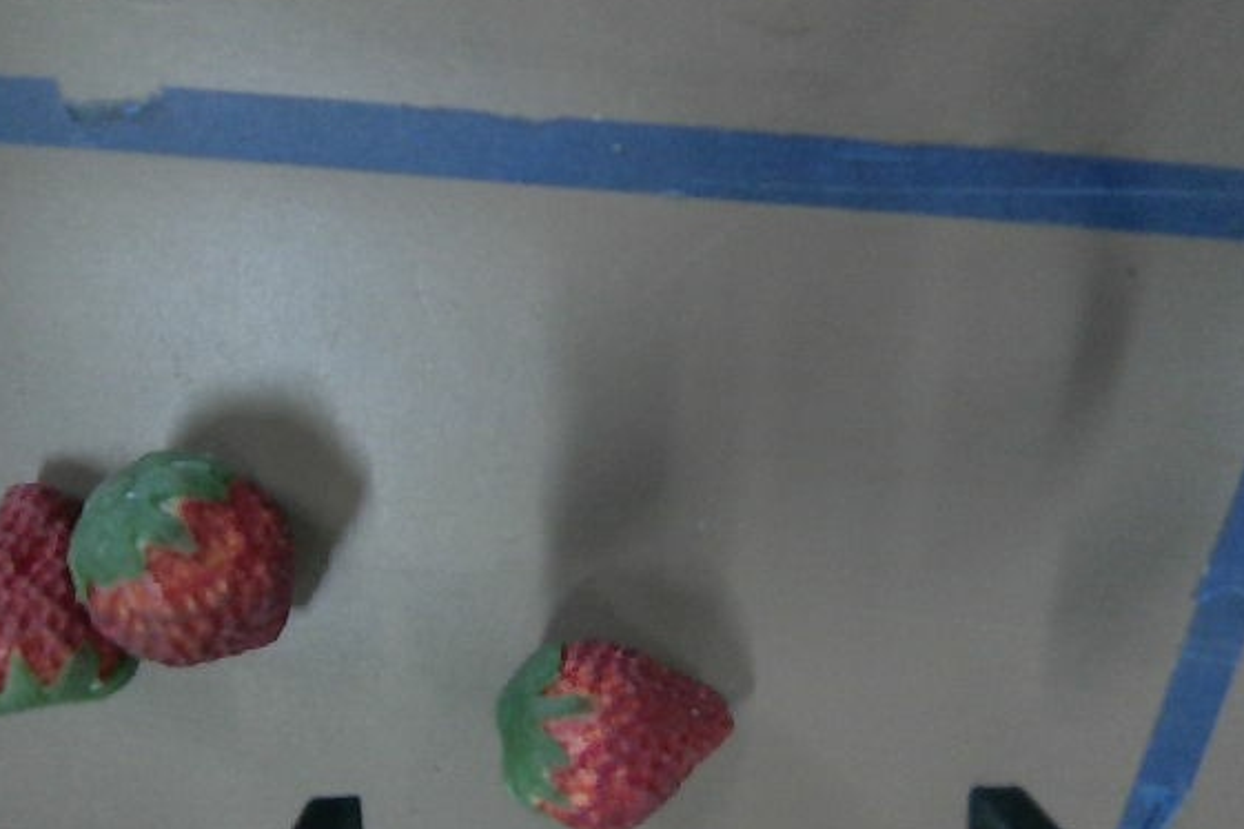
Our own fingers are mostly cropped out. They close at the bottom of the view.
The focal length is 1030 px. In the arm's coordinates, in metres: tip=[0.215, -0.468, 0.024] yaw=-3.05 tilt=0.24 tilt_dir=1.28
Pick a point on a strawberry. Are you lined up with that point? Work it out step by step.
Strawberry: at (606, 728)
Spot straight below the gripper: (660, 811)
Error right in the image ≈ -0.008 m
Error up in the image ≈ 0.015 m
Image right, in the arm's axes = (cos(yaw), sin(yaw)) = (cos(-3.05), sin(-3.05)) = (-0.996, -0.091)
Image up, in the arm's axes = (-sin(yaw), cos(yaw)) = (0.091, -0.996)
Move = error right * image right + error up * image up = -0.008 * (-0.996, -0.091) + 0.015 * (0.091, -0.996) = (0.009, -0.014) m
Target = tip + move = (0.215, -0.468) + (0.009, -0.014) = (0.224, -0.482) m
Distance to move = sqrt(0.009^2 + (-0.014)^2) = 0.017 m
Lined up (within 0.02 m)? 0.017 < 0.02, so yes
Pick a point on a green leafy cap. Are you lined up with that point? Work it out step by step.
Green leafy cap: at (131, 510)
Spot straight below the gripper: (660, 811)
Error right in the image ≈ -0.078 m
Error up in the image ≈ 0.051 m
Image right, in the arm's axes = (cos(yaw), sin(yaw)) = (cos(-3.05), sin(-3.05)) = (-0.996, -0.091)
Image up, in the arm's axes = (-sin(yaw), cos(yaw)) = (0.091, -0.996)
Move = error right * image right + error up * image up = -0.078 * (-0.996, -0.091) + 0.051 * (0.091, -0.996) = (0.082, -0.044) m
Target = tip + move = (0.215, -0.468) + (0.082, -0.044) = (0.297, -0.512) m
Distance to move = sqrt(0.082^2 + (-0.044)^2) = 0.093 m
Lined up (within 0.02 m)? 0.093 >= 0.02, so no
